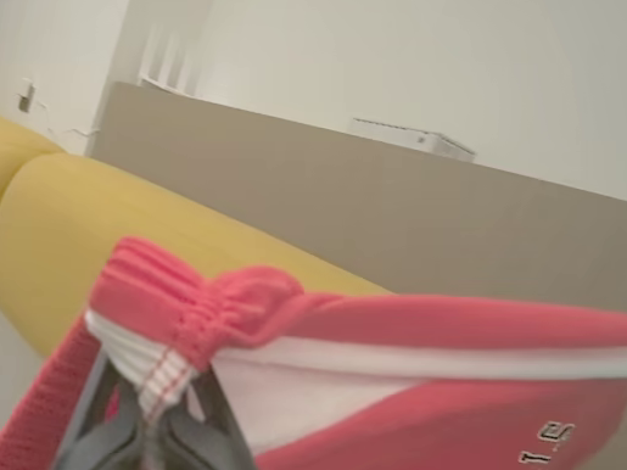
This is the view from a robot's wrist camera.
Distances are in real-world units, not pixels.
[request] Calculate the distance from the spot at pixel (535,104) to the spot at pixel (382,205). Reply in plain English.
[reply] Straight-line distance, the spot at pixel (535,104) to the spot at pixel (382,205): 0.41 metres.
[request] How far are the spot at pixel (457,68) and the spot at pixel (214,169) from each other? Use a full sentence.
[reply] In the real scene, the spot at pixel (457,68) and the spot at pixel (214,169) are separated by 0.54 metres, point to point.
[request] How far away from the viewer does the spot at pixel (214,169) sit? Use a full sentence.
[reply] Seen from the camera, the spot at pixel (214,169) lies at a depth of 1.34 metres.
[request] Let me check the distance from the spot at pixel (536,155) to the spot at pixel (454,183). Use a full sentence.
[reply] A string stretched from the spot at pixel (536,155) to the spot at pixel (454,183) would measure 0.34 metres.
[request] Is the spot at pixel (382,205) nearer to the point the photo was taken from than the spot at pixel (536,155)? Yes or no?
[reply] Yes.
[request] Is distance camera to the spot at pixel (535,104) smaller than 3 metres? Yes or no?
[reply] Yes.
[request] Which one is more in the foreground, the spot at pixel (264,196) or the spot at pixel (454,183)? Use a full sentence.
[reply] Of the spot at pixel (264,196) and the spot at pixel (454,183), nearest the camera position is the spot at pixel (454,183).
[request] Depth estimate for the spot at pixel (457,68), please. Use a full sentence.
[reply] The distance between the lens and the spot at pixel (457,68) is 1.40 metres.
